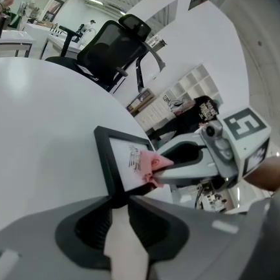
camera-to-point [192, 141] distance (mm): 178
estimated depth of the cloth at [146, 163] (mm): 147
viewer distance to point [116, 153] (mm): 142
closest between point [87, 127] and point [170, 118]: point [87, 127]
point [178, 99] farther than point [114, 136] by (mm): 1887
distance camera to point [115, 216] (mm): 91
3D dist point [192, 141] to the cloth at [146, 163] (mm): 99
